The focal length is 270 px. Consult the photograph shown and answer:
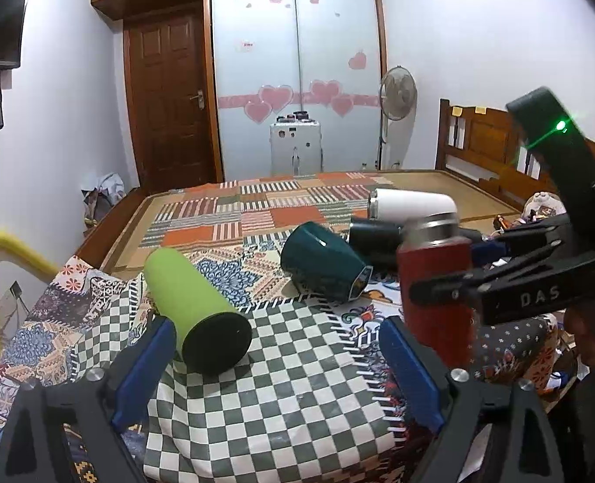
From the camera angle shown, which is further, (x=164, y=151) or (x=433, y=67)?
(x=164, y=151)

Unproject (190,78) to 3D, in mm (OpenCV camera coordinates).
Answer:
(-1004, -1590, 2101)

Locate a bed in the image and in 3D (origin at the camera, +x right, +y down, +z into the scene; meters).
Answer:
(256, 208), at (-0.159, -0.128, 1.031)

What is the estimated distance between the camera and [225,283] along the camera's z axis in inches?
13.00

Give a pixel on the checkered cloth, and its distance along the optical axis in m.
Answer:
(278,383), 0.199 m

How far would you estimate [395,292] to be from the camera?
298 millimetres

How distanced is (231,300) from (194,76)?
2615mm

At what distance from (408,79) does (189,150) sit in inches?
82.70

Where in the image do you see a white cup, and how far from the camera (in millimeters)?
(413, 204), 353 millimeters

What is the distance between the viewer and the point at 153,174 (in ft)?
8.031

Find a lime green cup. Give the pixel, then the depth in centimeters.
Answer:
(195,304), 19.9 centimeters

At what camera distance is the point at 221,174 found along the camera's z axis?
6.810 feet

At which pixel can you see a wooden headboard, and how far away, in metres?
[479,138], 1.238 metres

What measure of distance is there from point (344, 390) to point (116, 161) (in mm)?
2653

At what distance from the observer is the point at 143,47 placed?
1.799 metres

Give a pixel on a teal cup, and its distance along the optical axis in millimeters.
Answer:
(321,260), 274 millimeters

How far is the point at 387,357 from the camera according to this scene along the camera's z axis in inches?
4.08

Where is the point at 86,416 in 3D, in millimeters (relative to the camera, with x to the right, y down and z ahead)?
(-57, 49, 44)

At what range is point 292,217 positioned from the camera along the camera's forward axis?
94.7cm

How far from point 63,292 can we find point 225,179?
1832 mm

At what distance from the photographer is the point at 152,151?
234.2cm
